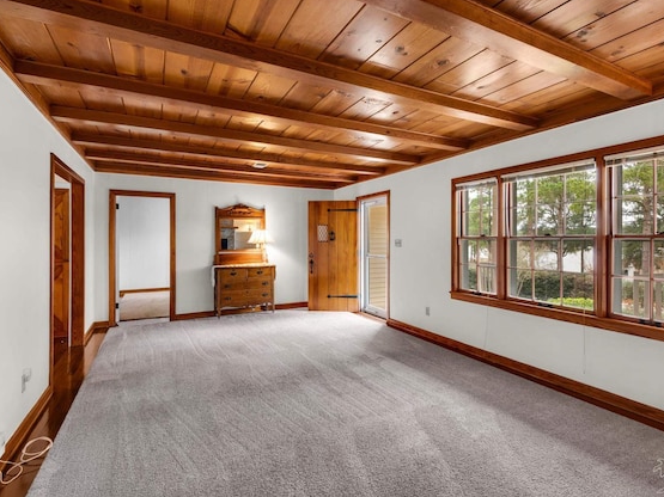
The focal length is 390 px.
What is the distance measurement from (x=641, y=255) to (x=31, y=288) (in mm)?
4580

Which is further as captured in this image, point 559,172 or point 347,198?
point 347,198

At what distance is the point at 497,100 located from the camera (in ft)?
9.99

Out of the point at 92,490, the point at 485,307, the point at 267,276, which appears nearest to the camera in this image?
the point at 92,490

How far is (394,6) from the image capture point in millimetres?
1640

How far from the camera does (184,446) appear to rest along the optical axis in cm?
246

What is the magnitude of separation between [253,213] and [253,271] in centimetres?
104

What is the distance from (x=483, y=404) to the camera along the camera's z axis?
117 inches

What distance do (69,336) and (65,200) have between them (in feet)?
5.42

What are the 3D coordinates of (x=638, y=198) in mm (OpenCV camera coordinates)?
(2329, -378, 2841)

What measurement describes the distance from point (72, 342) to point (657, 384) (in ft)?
19.3

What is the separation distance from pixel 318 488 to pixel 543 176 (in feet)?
10.3

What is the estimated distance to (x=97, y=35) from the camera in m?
1.99

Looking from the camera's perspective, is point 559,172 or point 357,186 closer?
point 559,172

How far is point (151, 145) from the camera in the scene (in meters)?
4.40

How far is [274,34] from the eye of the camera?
6.88 feet

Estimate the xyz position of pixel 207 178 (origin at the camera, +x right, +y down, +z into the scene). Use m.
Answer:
(-2.02, -1.14, 6.38)

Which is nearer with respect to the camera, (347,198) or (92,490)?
(92,490)

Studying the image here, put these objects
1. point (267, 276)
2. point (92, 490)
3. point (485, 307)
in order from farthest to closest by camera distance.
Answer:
point (267, 276)
point (485, 307)
point (92, 490)

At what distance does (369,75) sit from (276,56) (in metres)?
0.66

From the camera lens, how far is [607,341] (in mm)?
2972

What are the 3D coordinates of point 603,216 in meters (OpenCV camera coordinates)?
(2.17, -0.25, 2.99)

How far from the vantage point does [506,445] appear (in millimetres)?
2380
